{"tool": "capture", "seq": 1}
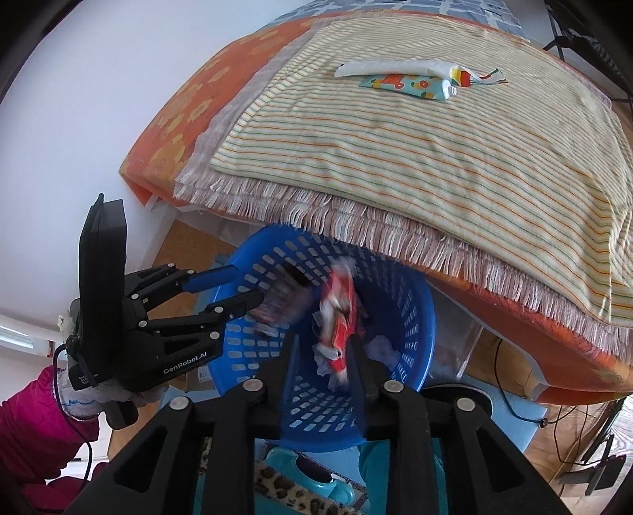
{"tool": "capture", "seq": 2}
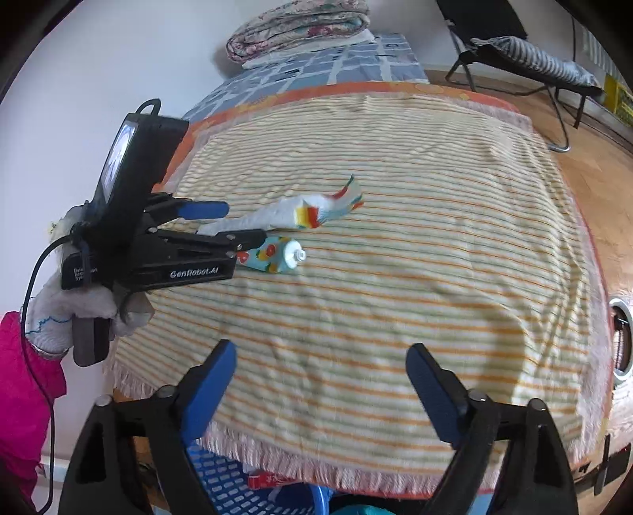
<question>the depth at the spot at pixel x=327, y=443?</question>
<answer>14.7 cm</answer>
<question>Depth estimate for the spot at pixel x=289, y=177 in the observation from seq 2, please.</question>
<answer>27.2 cm</answer>
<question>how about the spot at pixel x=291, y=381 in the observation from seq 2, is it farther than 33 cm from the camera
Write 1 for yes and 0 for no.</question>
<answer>0</answer>
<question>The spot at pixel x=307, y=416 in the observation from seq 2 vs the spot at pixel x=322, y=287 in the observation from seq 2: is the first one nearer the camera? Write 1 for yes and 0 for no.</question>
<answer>1</answer>
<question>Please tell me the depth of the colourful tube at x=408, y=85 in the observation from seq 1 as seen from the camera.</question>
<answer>18.4 cm</answer>
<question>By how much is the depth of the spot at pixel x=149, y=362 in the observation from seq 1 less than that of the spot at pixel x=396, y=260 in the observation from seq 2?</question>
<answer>8.0 cm</answer>
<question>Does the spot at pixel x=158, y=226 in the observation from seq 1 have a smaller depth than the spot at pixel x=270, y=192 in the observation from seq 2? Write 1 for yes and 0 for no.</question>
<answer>0</answer>
